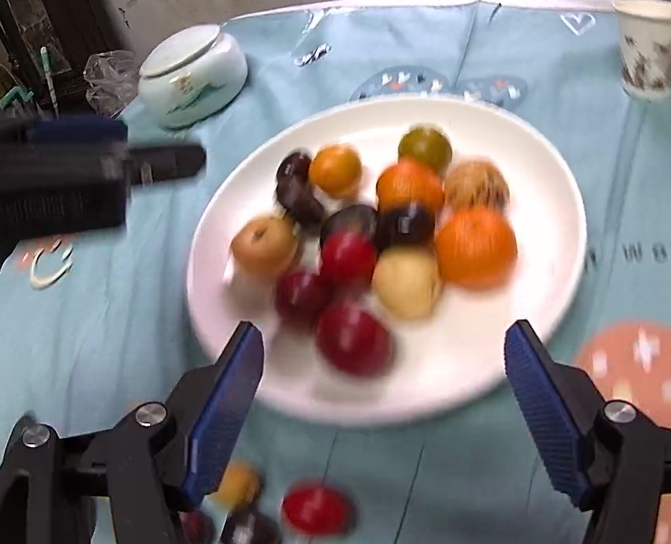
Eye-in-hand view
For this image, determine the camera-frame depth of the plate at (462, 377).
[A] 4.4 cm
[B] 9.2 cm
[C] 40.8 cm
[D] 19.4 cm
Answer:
[D]
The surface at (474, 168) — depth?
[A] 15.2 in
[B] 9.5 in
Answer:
[B]
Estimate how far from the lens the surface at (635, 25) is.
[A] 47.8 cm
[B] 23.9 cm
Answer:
[B]
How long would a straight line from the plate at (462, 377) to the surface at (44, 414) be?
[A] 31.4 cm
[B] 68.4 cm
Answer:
[A]
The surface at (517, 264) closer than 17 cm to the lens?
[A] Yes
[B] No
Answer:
[B]
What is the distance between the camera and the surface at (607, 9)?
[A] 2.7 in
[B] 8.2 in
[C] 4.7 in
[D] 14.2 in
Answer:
[D]
